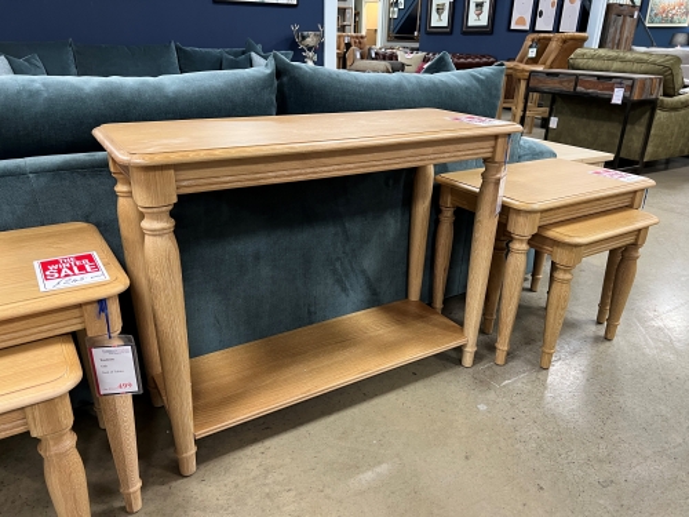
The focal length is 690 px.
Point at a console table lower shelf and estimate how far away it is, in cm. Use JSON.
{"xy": [313, 361], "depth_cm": 210.3}
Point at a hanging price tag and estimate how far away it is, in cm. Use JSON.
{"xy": [115, 364], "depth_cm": 150.6}
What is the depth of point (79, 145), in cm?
182.4
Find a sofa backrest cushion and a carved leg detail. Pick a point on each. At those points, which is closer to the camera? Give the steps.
Sofa backrest cushion: pixel (386, 90), depth: about 224.0 cm
Carved leg detail: pixel (171, 327), depth: about 166.1 cm
Compare the depths: 166.1 < 224.0
Answer: carved leg detail
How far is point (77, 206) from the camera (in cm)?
182.8
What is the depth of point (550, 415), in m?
2.112
